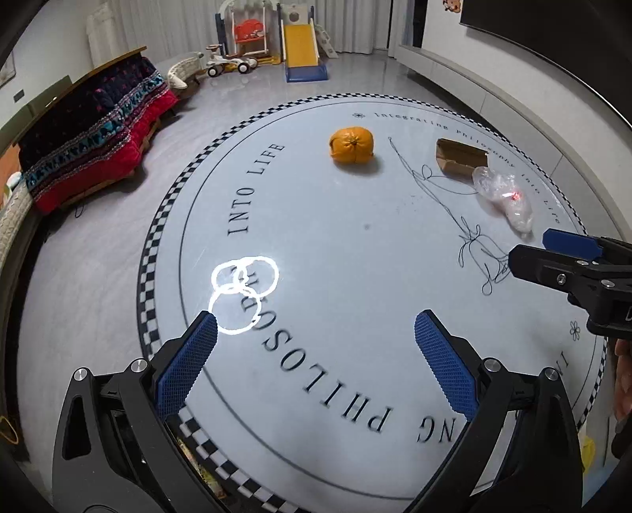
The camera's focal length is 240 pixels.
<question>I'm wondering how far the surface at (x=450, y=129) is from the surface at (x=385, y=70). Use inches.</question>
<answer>About 102.7 in, straight-line.</answer>
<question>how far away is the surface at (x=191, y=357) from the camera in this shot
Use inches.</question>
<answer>Looks like 3.2 in.</answer>
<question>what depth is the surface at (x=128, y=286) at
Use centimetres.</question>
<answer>Close to 69.6 cm.</answer>
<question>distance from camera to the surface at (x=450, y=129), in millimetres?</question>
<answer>About 435 mm.</answer>
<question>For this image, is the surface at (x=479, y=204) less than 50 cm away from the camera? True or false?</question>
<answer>true</answer>
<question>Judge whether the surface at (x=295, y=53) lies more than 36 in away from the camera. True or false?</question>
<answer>true</answer>
